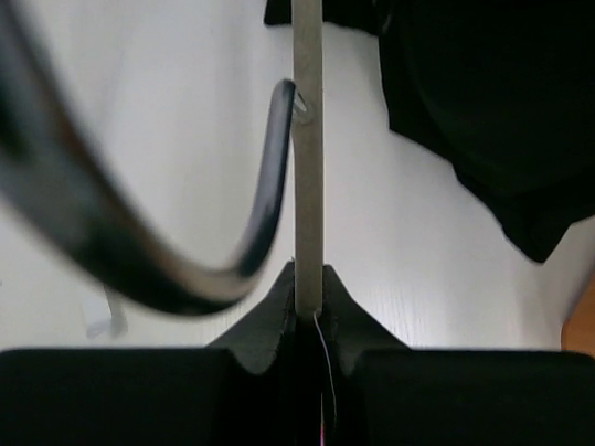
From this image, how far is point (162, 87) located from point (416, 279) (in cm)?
37.8

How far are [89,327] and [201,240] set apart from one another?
15.2 centimetres

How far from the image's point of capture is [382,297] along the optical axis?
18.48 inches

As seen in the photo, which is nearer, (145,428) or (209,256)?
(145,428)

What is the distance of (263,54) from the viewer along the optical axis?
0.527 meters

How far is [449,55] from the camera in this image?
1.059 feet

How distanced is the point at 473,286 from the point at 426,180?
0.129 m

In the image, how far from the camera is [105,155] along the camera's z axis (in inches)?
20.42

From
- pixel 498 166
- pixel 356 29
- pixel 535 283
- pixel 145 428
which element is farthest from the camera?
pixel 356 29

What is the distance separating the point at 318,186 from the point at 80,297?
463 millimetres

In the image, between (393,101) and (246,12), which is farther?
(246,12)

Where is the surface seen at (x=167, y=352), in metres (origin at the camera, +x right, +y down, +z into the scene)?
(-0.010, 0.010, 0.034)

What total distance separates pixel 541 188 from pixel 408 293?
17.5cm

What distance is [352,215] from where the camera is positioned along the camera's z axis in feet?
1.596

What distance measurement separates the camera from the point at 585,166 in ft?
0.990

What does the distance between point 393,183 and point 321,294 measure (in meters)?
0.405

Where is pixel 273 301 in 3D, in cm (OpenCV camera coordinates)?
(-0.6, 1.8, 10.1)

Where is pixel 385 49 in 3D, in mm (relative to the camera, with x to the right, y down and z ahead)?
(87, -171, 414)

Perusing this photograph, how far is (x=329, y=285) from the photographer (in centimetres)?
11.3

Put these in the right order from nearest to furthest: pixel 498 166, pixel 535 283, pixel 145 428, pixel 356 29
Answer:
pixel 145 428, pixel 498 166, pixel 535 283, pixel 356 29

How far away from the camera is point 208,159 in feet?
1.669

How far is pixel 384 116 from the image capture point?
50.4 centimetres

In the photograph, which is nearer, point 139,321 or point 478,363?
point 478,363
